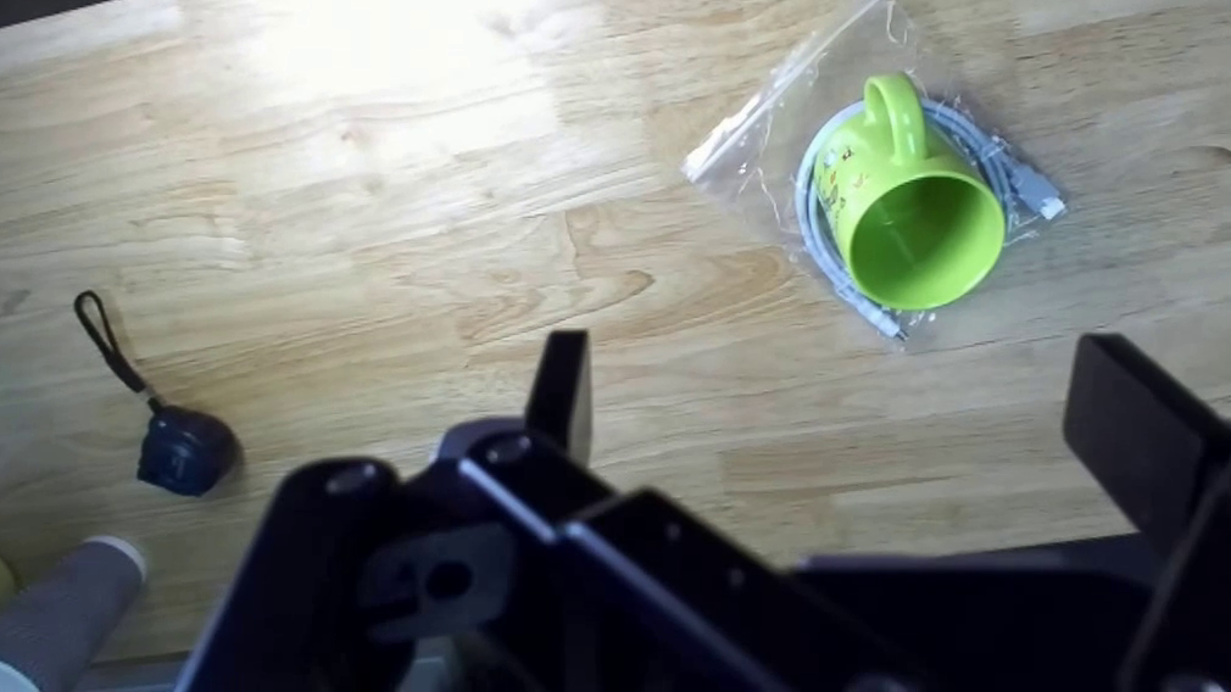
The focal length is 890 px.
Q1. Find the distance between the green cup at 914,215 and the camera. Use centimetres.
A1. 55.7 cm.

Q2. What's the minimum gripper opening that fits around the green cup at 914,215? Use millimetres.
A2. 78 mm.

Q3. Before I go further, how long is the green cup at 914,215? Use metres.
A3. 0.118 m.

